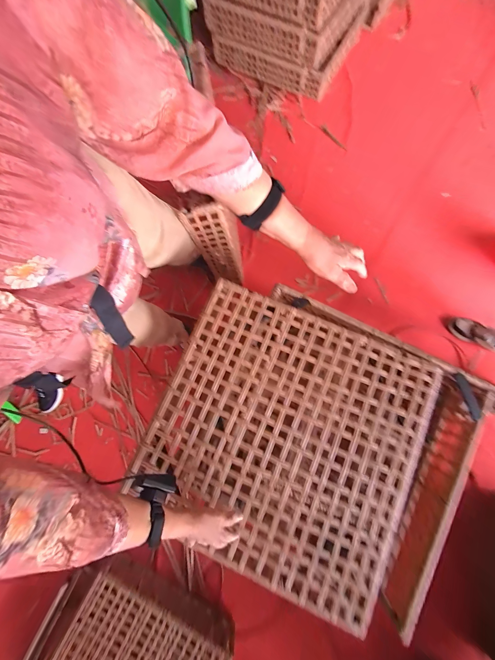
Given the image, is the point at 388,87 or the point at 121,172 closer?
the point at 121,172

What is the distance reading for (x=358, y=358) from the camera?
0.619 m

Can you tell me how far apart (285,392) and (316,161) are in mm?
1508

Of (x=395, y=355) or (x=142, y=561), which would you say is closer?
(x=395, y=355)

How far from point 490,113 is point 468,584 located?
2327 mm

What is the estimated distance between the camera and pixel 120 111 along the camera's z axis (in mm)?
205

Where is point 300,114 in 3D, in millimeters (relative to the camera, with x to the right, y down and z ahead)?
(319, -1308, 1437)

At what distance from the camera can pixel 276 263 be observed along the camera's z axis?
135.2cm

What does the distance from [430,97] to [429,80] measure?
0.109m

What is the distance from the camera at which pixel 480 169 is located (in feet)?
4.346

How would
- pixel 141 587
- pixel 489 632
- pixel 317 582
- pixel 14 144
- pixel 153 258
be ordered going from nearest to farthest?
1. pixel 14 144
2. pixel 317 582
3. pixel 153 258
4. pixel 489 632
5. pixel 141 587

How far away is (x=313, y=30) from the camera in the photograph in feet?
3.875

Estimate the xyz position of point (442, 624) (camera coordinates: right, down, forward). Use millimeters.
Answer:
(1004, 1515, 1221)

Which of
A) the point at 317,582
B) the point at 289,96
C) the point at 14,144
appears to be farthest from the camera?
the point at 289,96

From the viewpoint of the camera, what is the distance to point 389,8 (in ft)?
4.773

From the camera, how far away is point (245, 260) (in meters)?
1.367

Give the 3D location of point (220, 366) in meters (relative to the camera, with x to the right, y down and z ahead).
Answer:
(-0.070, 0.096, 0.622)

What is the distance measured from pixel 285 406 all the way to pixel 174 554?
4.088 ft

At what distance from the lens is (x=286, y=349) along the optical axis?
2.052 ft

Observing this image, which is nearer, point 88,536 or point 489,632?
point 88,536

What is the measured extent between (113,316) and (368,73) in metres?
2.237

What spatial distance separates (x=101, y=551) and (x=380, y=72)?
2518 millimetres

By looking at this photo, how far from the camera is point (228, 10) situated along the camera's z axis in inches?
49.96
